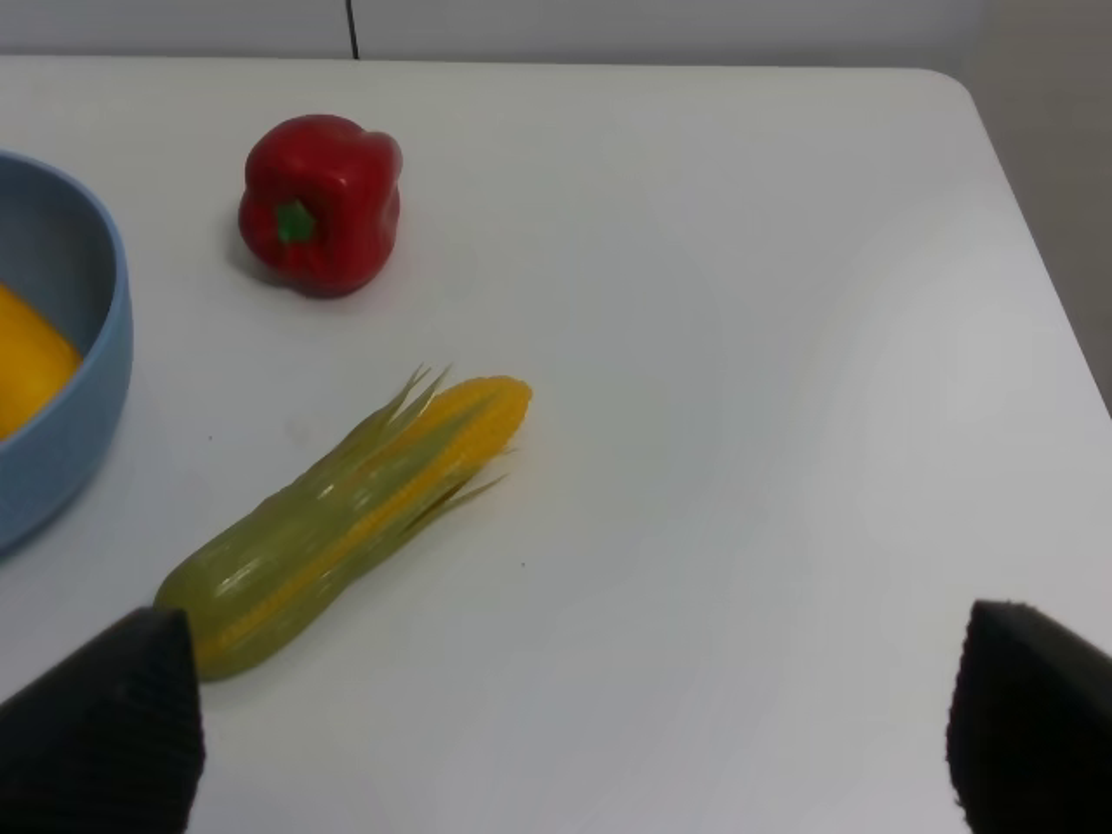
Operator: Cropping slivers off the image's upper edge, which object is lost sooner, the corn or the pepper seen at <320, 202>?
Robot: the pepper
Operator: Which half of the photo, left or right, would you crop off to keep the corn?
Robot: right
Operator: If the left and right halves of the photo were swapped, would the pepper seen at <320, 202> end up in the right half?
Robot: yes
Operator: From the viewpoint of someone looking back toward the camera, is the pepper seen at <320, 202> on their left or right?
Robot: right
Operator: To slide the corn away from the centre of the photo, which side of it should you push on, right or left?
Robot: right
